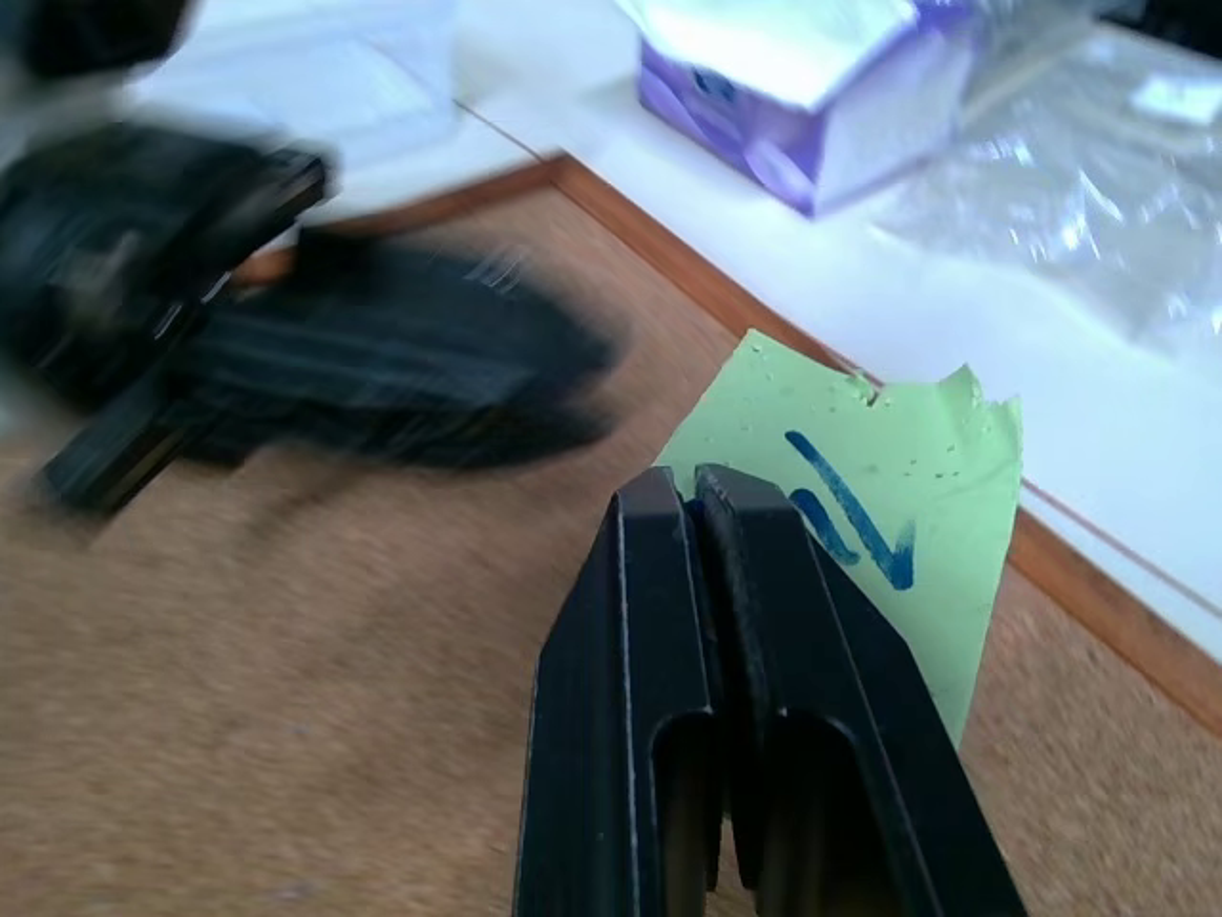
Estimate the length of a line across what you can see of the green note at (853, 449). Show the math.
Physical size ≈ 5.9 cm
Edge pixels: (742, 346), (997, 582)
Apparent size = √((997 − 742)² + (582 − 346)²) = 347 px
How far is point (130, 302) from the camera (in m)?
0.119
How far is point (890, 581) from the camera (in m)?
0.107
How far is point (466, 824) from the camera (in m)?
0.158
